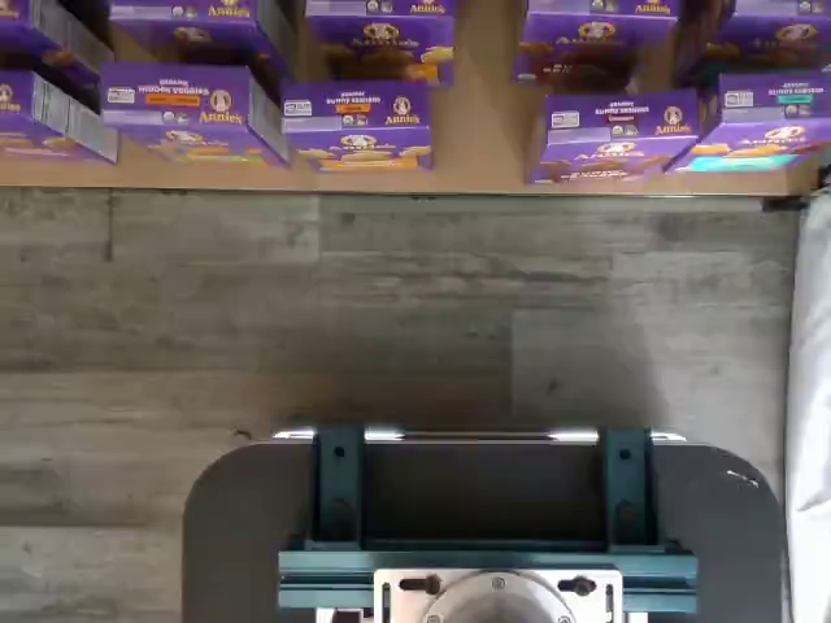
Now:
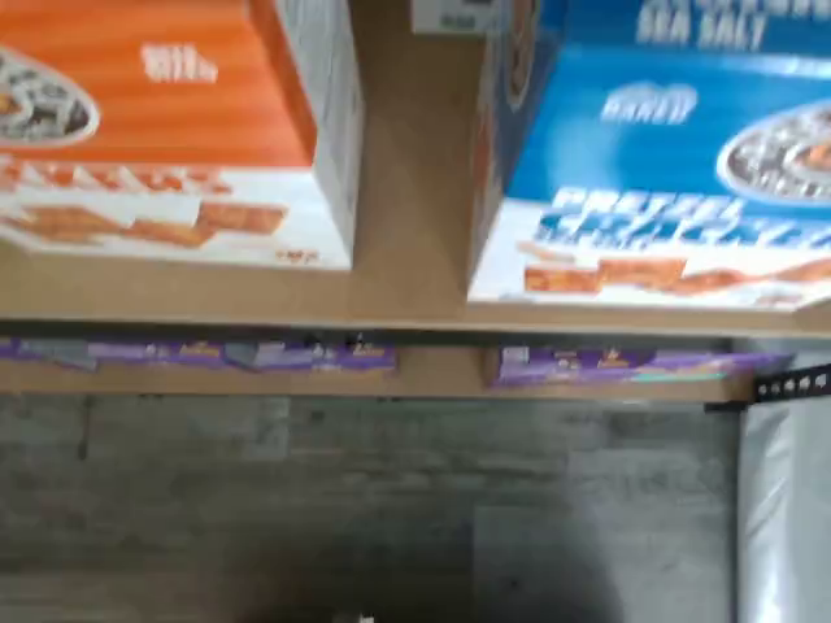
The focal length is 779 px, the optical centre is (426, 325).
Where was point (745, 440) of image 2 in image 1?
[805, 239]
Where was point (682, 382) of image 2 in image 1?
[742, 173]
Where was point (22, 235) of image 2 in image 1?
out of view
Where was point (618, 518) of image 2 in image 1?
[664, 322]
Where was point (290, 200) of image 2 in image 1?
out of view
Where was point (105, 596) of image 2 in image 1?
[141, 396]
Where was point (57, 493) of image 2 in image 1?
[86, 295]
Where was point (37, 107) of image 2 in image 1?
out of view
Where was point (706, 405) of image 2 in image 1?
[765, 201]
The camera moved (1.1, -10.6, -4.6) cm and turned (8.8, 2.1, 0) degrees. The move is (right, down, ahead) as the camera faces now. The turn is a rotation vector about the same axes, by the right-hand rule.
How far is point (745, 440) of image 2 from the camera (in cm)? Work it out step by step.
Same point in image 1: (805, 239)
Lens distortion: small
With the camera's turn undone = (805, 239) rotated by (-8.8, -2.1, 0) degrees = (768, 359)
Disparity in y = 359 - 440 = -81 px
Pixels from centre = 359 - 325 = 34 px
Depth = (focal length * move down - pixels from centre * move ahead) / disparity = (779 * (-10.6) - 34 * (-4.6)) / (-81) = (-8257.4 - (-156.4)) / (-81) = -8101 / (-81) = 100.0 cm
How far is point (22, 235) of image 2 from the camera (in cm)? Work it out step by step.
Same point in image 1: out of view, so can't triangulate
Estimated depth ~ 30.5 cm
